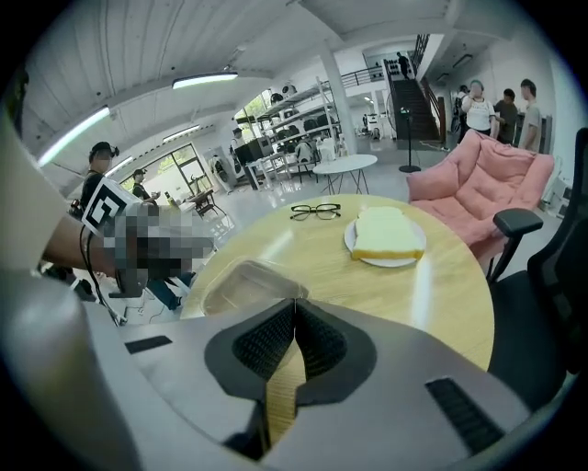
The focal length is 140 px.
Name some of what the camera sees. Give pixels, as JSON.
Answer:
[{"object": "container", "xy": [242, 284]}]

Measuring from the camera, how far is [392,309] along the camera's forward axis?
0.141 m

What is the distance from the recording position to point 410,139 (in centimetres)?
173.3

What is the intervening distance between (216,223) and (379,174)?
3419 mm

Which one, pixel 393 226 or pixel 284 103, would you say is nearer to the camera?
pixel 393 226

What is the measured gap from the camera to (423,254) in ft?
0.540

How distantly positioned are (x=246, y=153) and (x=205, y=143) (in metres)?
2.941

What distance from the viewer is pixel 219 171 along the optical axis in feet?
13.698

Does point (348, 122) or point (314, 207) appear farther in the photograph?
point (348, 122)

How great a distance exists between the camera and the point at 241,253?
34.2 centimetres

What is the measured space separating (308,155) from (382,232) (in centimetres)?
265.7

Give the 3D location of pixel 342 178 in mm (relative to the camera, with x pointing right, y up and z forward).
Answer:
(873, 948, 2440)

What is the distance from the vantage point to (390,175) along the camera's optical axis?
205.6 centimetres

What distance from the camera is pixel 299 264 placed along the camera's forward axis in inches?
10.16

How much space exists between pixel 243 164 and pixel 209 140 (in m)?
2.815

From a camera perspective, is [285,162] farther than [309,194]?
Yes

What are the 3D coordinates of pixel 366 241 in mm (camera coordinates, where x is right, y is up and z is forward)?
(115, -19, 212)

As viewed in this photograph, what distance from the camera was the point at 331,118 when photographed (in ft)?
7.529
